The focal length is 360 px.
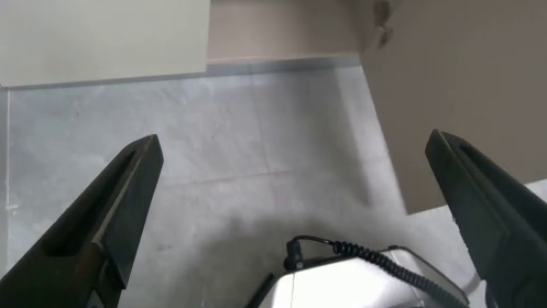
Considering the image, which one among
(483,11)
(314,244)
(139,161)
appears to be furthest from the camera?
(314,244)

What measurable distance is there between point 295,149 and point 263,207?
16.4 cm

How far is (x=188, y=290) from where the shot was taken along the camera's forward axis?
733 millimetres

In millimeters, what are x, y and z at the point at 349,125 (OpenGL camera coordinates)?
(193, 71, -927)

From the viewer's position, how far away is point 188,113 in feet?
2.760

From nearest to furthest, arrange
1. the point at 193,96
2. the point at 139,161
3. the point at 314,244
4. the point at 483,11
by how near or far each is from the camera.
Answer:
the point at 139,161, the point at 483,11, the point at 314,244, the point at 193,96

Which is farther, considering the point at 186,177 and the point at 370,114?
the point at 370,114

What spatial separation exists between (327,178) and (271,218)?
0.171 metres

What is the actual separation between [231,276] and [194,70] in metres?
0.445

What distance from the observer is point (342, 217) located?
85.5cm

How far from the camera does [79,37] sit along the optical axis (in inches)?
22.96

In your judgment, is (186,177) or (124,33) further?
(186,177)

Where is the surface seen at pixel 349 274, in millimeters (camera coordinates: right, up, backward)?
(119, -192, -566)

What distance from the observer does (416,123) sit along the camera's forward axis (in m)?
0.721

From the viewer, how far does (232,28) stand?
79.0cm

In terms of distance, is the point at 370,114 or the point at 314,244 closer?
the point at 314,244

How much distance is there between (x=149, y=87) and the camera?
838mm

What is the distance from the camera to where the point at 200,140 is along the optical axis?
0.829 metres

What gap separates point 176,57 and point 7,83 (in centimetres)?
31.0

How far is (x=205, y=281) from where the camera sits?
2.446 feet

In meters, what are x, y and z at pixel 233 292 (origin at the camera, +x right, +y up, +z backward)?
(-0.086, -0.295, -0.753)

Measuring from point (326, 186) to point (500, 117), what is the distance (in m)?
0.407

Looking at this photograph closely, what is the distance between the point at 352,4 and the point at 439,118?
36.4 cm
